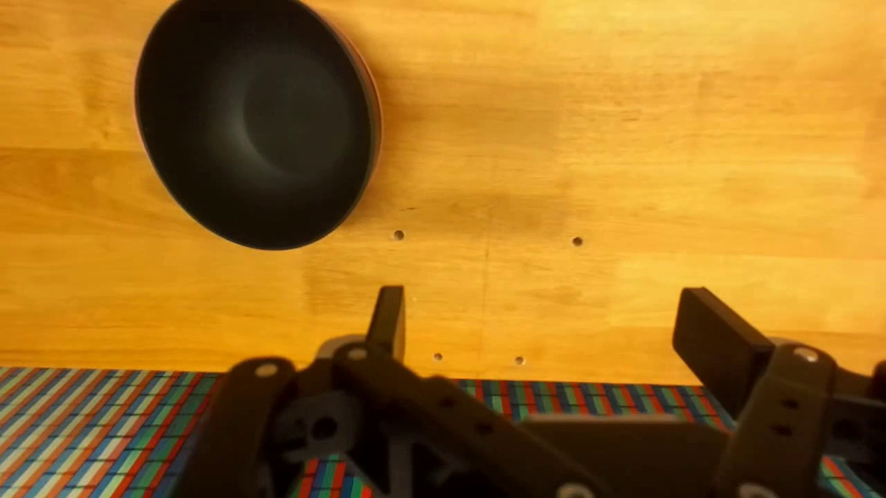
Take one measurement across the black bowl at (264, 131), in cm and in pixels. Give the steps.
Physical size ≈ 16.6 cm
Opposite edges: (137, 125), (380, 125)
Size in pixels = 380 - 137 = 243 px
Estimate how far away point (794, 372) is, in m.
0.106
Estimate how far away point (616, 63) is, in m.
0.391
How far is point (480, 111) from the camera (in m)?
0.404
